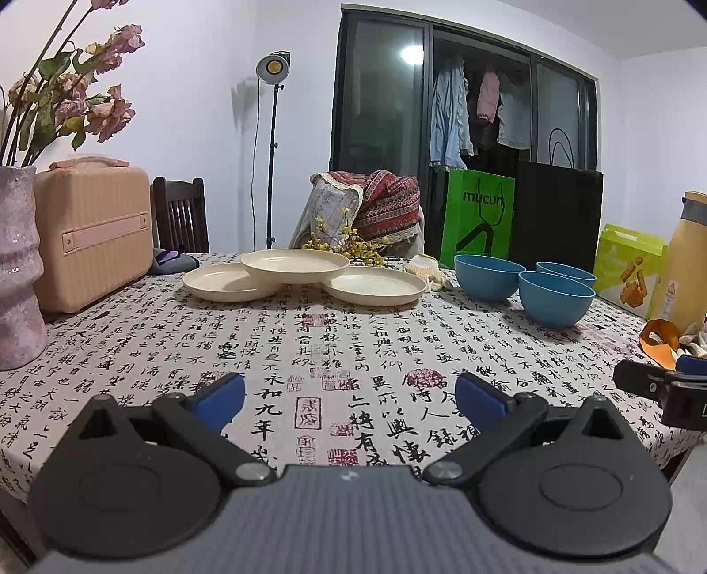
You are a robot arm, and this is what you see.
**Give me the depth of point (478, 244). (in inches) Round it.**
Its depth is about 33 inches.

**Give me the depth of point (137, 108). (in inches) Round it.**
Its depth is about 28 inches.

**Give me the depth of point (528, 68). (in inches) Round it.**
Its depth is about 82 inches.

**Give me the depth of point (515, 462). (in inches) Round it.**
Its depth is about 2 inches.

